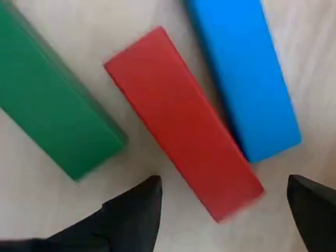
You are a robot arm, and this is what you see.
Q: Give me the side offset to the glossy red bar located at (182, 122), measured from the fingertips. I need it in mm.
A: 17 millimeters left.
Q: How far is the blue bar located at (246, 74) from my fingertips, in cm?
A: Around 4.7 centimeters to the blue bar located at (246, 74).
